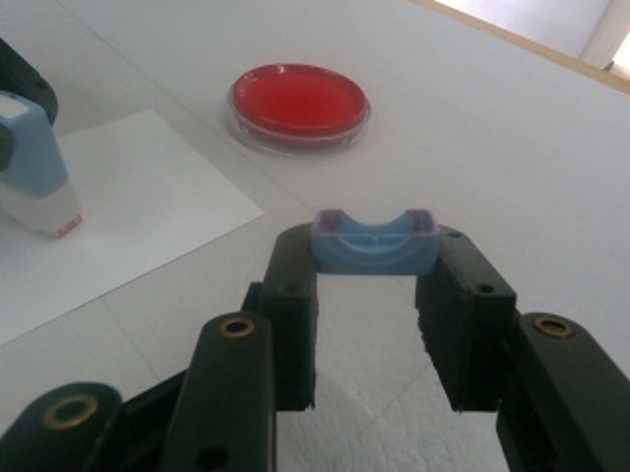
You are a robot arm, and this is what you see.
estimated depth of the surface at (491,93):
302 mm.
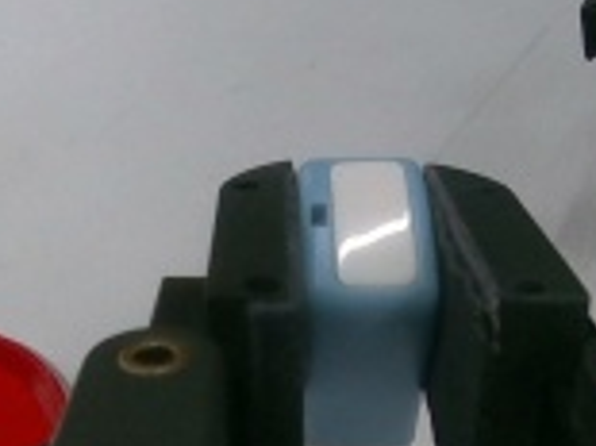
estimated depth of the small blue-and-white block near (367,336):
100 mm.
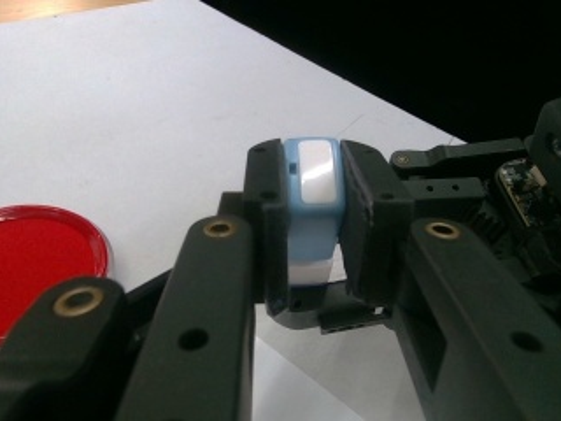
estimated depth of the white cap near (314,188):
102 mm.
